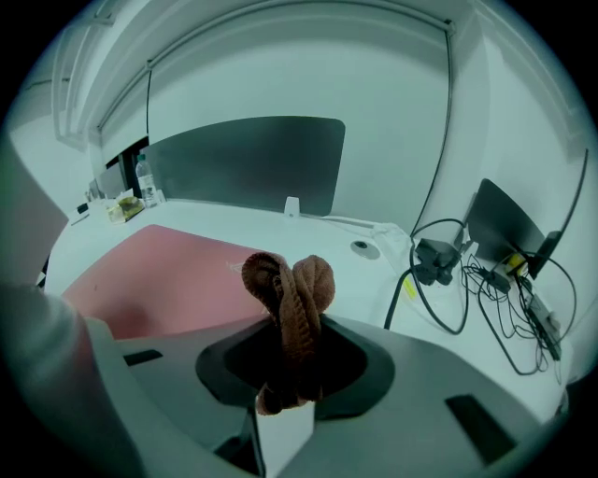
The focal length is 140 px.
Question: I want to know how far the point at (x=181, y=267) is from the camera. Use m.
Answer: Roughly 0.201 m.

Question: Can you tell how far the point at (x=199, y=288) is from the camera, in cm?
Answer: Roughly 17.5 cm.

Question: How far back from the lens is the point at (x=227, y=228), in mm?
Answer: Estimated at 316 mm.

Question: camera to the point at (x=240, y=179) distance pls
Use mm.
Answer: Roughly 364 mm from the viewpoint.

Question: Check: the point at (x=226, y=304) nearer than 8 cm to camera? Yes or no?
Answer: no

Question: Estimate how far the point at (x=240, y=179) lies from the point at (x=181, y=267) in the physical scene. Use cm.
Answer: My estimate is 27.7 cm.

